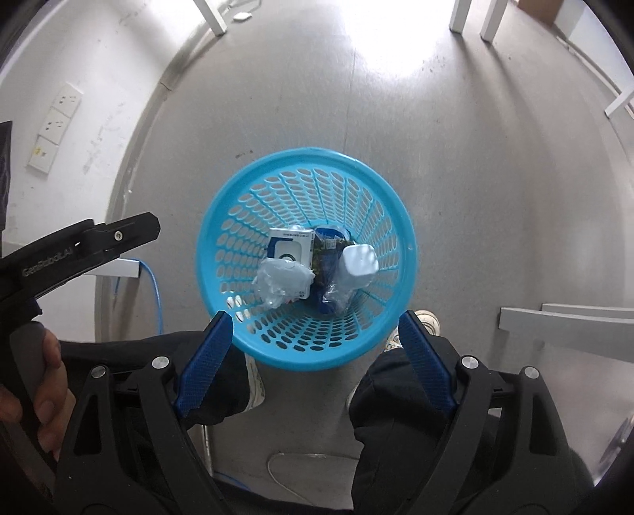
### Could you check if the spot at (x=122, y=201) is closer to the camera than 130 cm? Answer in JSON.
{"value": true}

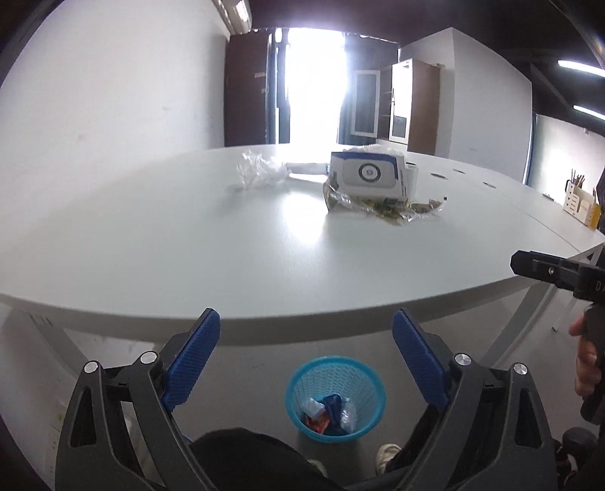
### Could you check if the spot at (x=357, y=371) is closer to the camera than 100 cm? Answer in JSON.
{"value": true}

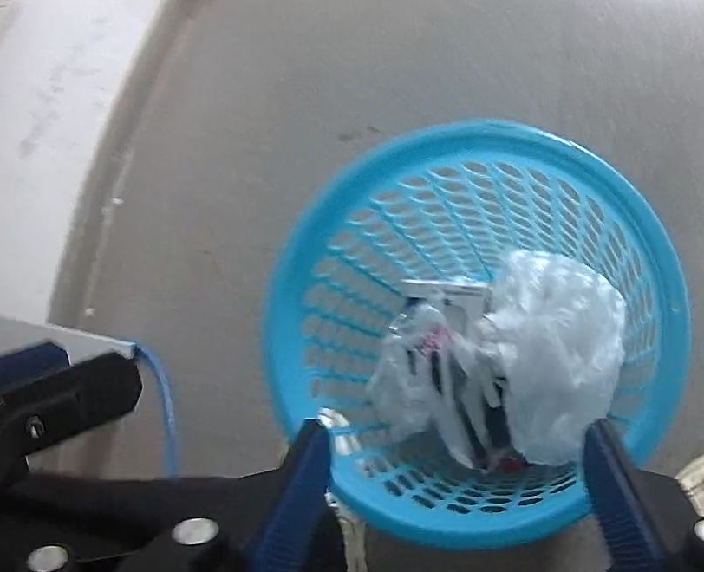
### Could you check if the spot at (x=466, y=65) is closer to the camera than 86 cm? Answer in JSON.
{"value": true}

